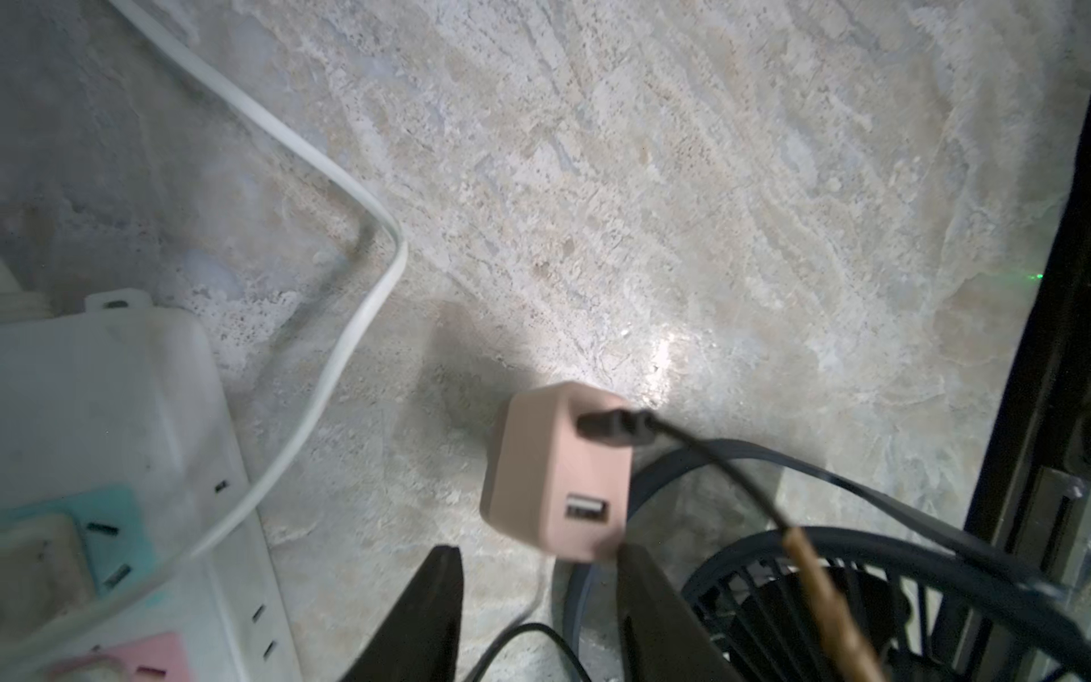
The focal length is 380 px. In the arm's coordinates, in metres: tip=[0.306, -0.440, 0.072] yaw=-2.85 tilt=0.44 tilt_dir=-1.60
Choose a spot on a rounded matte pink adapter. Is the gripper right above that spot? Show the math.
Rounded matte pink adapter: pixel (549, 473)
Spot straight below the gripper: (517, 467)
Gap right in the picture ~ 0.003 m
Gap up in the picture ~ 0.021 m
Picture right, in the arm's axes = (cos(yaw), sin(yaw)) = (cos(-2.85), sin(-2.85)) = (-0.958, -0.287)
Picture up, in the arm's axes = (-sin(yaw), cos(yaw)) = (0.287, -0.958)
Move = gap right * picture right + gap up * picture up = 0.003 * (-0.958, -0.287) + 0.021 * (0.287, -0.958) = (0.003, -0.021) m
Goal = tip + move = (0.306, -0.440) + (0.003, -0.021) = (0.309, -0.461) m
Distance to move = sqrt(0.003**2 + (-0.021)**2) = 0.021 m
Lined up (within 0.02 m)? 0.021 >= 0.02, so no
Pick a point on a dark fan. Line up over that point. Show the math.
Dark fan: pixel (762, 595)
Spot straight below the gripper: (517, 467)
Gap right in the picture ~ 0.078 m
Gap up in the picture ~ -0.030 m
Picture right, in the arm's axes = (cos(yaw), sin(yaw)) = (cos(-2.85), sin(-2.85)) = (-0.958, -0.287)
Picture up, in the arm's axes = (-sin(yaw), cos(yaw)) = (0.287, -0.958)
Move = gap right * picture right + gap up * picture up = 0.078 * (-0.958, -0.287) + (-0.030) * (0.287, -0.958) = (-0.083, 0.006) m
Goal = tip + move = (0.306, -0.440) + (-0.083, 0.006) = (0.223, -0.434) m
Distance to move = sqrt((-0.083)**2 + 0.006**2) = 0.083 m
Lined up to begin with (within 0.02 m)? 0.083 >= 0.02, so no
